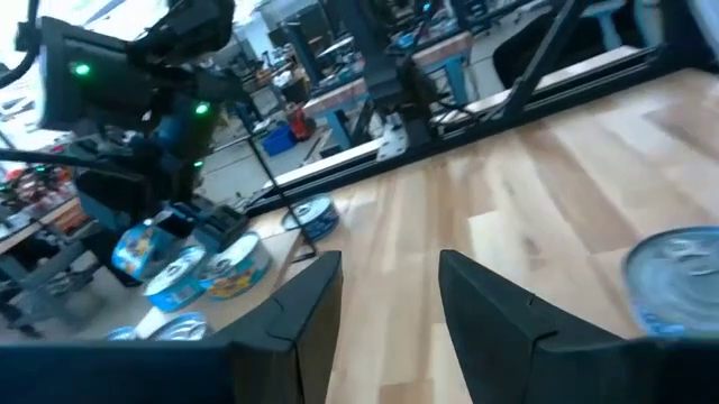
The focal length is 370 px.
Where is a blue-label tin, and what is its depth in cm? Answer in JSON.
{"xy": [173, 290], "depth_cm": 41.7}
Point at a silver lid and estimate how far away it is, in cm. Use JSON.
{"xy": [183, 264], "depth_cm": 44.3}
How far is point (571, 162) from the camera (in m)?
0.416
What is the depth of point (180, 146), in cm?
32.5
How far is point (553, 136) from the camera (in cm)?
48.2
